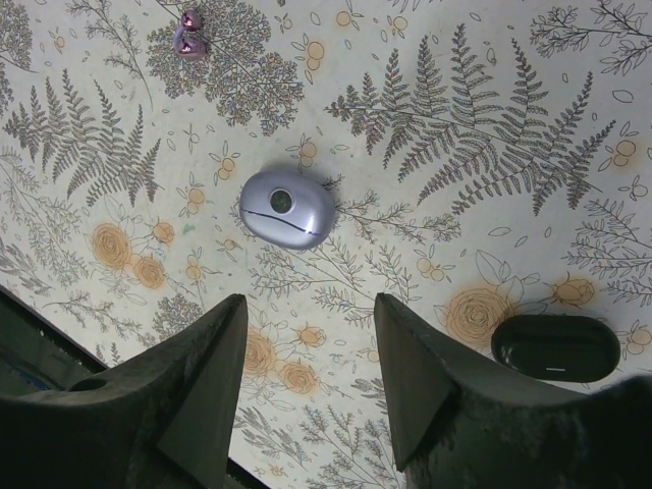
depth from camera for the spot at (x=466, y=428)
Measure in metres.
0.062
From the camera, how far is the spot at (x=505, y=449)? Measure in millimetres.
52
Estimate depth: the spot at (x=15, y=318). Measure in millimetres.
418
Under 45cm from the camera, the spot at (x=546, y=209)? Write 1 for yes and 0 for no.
1
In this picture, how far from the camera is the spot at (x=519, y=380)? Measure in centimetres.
7.7
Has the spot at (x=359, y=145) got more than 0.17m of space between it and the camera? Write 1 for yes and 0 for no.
1
